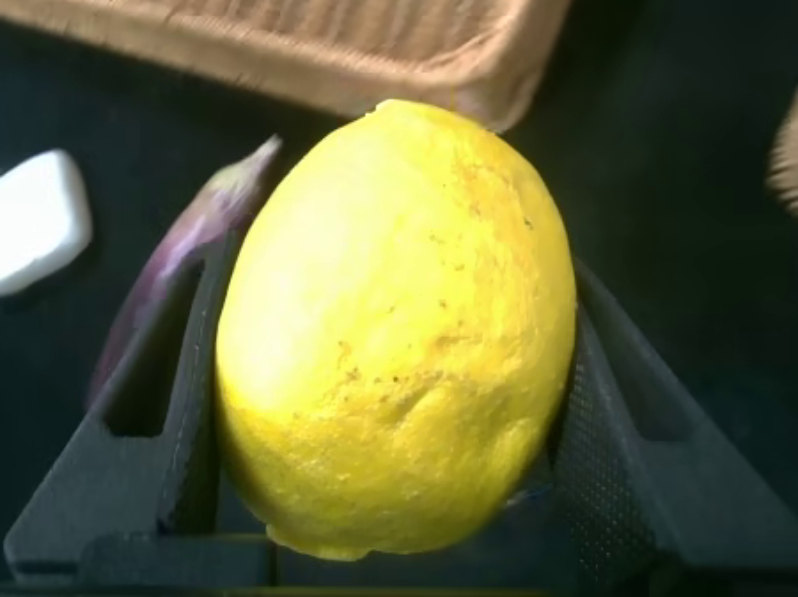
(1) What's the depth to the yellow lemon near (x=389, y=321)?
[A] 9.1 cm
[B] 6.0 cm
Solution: [A]
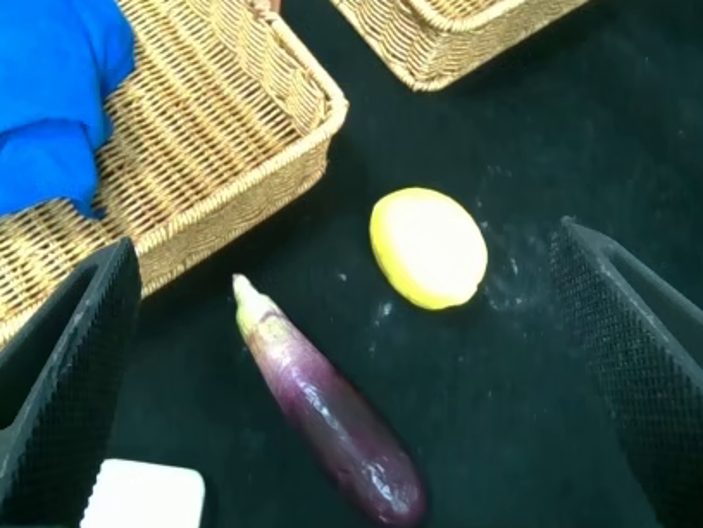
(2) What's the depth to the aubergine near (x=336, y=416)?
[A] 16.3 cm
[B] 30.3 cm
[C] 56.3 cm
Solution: [B]
